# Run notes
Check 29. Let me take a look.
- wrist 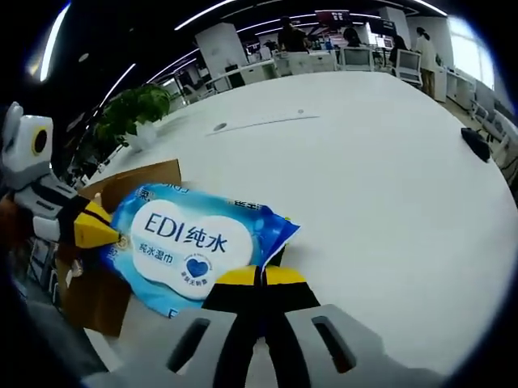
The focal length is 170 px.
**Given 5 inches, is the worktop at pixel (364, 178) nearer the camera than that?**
No

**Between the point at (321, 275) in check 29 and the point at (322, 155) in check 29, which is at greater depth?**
point at (322, 155) in check 29

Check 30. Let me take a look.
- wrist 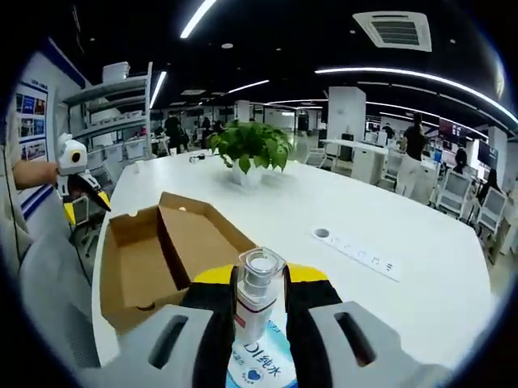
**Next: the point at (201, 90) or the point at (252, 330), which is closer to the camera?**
point at (252, 330)

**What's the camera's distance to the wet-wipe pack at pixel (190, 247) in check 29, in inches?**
4.7

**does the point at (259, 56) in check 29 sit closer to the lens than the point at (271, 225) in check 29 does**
No

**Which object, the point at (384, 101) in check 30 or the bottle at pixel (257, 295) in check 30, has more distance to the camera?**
point at (384, 101) in check 30

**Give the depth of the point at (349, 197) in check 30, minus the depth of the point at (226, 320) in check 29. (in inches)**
23.5

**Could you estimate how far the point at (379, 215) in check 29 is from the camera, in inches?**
5.5

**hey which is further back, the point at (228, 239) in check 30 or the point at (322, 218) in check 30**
point at (322, 218) in check 30

